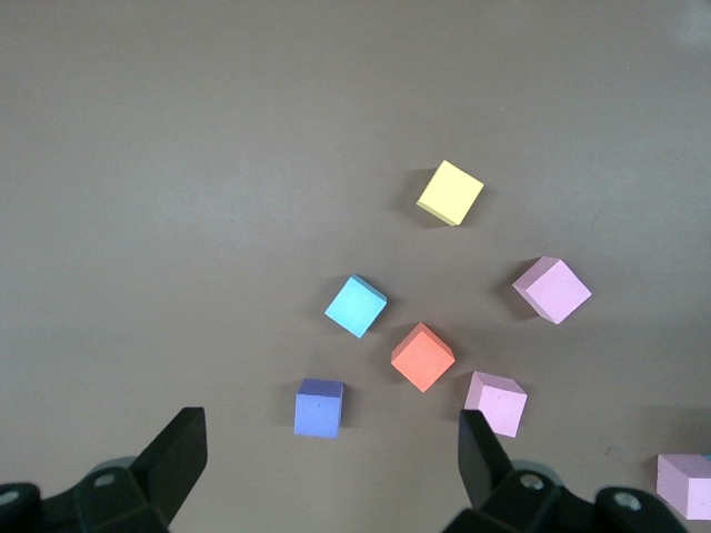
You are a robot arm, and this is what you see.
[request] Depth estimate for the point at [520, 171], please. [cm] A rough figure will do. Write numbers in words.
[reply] sixty centimetres
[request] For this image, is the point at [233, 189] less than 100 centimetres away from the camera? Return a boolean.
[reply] true
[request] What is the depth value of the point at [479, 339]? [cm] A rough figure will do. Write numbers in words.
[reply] sixty-three centimetres
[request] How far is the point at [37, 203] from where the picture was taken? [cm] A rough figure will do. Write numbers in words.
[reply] sixty-four centimetres
